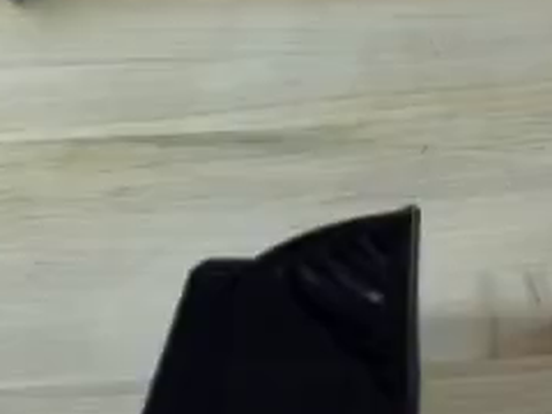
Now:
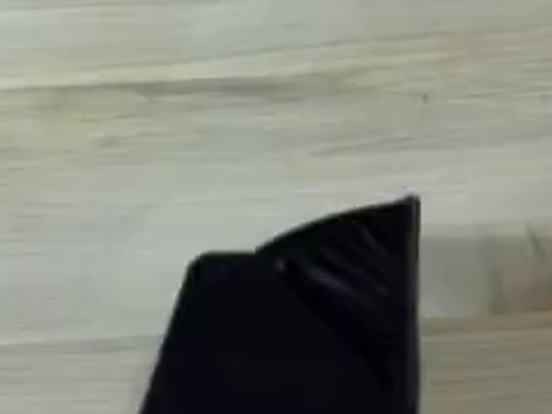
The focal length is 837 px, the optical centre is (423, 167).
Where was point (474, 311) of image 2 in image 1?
[473, 355]
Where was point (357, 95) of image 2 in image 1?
[360, 147]
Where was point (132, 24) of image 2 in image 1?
[147, 80]
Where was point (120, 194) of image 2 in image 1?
[132, 241]
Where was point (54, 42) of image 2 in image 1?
[72, 97]
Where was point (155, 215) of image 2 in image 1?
[164, 261]
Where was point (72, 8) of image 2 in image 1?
[90, 65]
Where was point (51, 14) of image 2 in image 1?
[70, 71]
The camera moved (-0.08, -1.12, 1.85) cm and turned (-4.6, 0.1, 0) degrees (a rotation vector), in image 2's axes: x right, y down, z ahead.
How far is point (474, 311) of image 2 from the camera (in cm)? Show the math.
Same point in image 1: (473, 355)
Lens distortion: small
Without the rotation = (473, 355) rotated by (4.6, -0.1, 0) degrees = (471, 285)
Parallax in y = 285 − 311 = -26 px
Pixels from centre = 285 − 167 = 118 px
Depth = (focal length × move down − pixels from centre × move ahead) ÷ parallax = (837 × (-1.12) − 118 × 1.85) ÷ (-26) = (-937.44 − 218.3) ÷ (-26) = -1155.74 ÷ (-26) = 44.5 cm
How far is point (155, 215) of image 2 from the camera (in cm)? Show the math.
Same point in image 1: (164, 261)
Lens distortion: small
Without the rotation = (164, 261) rotated by (4.6, -0.1, 0) degrees = (164, 193)
Parallax in y = 193 − 215 = -22 px
Pixels from centre = 193 − 167 = 26 px
Depth = (focal length × move down − pixels from centre × move ahead) ÷ parallax = (837 × (-1.12) − 26 × 1.85) ÷ (-22) = (-937.44 − 48.1) ÷ (-22) = -985.54 ÷ (-22) = 44.8 cm
